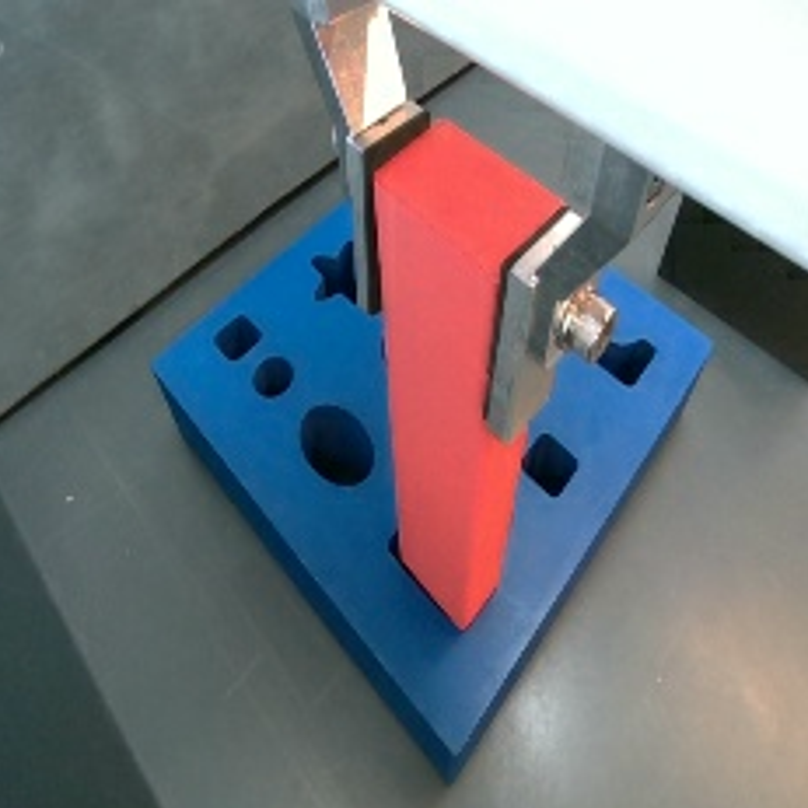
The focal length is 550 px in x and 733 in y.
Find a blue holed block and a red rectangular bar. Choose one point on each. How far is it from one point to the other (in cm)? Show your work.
Blue holed block: at (281, 390), depth ≈ 32.1 cm
Red rectangular bar: at (452, 211), depth ≈ 12.1 cm
Offset in the image plane ≈ 8.7 cm
Depth offset = 32.1 - 12.1 = 20.0 cm
Distance = √(offset in the image plane² + depth offset²) = √(8.7² + 20.0²) = 21.8 cm
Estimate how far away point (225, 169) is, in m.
0.411
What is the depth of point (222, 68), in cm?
40.5
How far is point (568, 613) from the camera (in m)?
0.290
